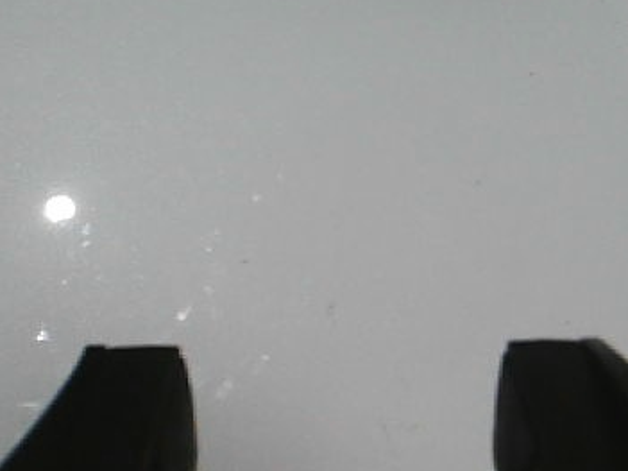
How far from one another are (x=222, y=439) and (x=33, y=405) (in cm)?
7.6

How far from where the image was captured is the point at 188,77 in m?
0.453

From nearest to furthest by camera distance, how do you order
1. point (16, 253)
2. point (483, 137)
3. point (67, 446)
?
point (67, 446)
point (16, 253)
point (483, 137)

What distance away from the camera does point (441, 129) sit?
45.4cm

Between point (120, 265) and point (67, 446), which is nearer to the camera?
point (67, 446)

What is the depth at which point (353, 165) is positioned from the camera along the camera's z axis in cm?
43.6

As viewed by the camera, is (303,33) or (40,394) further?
(303,33)

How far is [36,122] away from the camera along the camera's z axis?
42.8 centimetres

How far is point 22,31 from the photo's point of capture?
0.456 metres

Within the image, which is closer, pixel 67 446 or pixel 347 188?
pixel 67 446

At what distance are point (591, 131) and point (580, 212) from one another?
5.4 centimetres

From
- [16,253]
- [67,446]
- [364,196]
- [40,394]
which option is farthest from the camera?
[364,196]

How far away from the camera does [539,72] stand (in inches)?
19.05

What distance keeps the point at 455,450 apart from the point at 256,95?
0.200 m

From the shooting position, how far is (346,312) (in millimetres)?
395

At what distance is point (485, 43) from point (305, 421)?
0.243 meters

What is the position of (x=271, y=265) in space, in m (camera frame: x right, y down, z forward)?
(-0.020, 0.014, 0.402)

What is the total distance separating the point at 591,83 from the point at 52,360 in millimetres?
315

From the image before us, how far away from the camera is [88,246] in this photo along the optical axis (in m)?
0.397

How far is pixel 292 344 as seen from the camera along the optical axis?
1.261 feet

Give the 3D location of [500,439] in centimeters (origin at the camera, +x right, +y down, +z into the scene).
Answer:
(2.5, 2.8, 12.2)

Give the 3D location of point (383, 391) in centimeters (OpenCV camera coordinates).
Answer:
(3.0, 6.5, 37.8)

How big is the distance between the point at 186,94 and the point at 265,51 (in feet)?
0.170
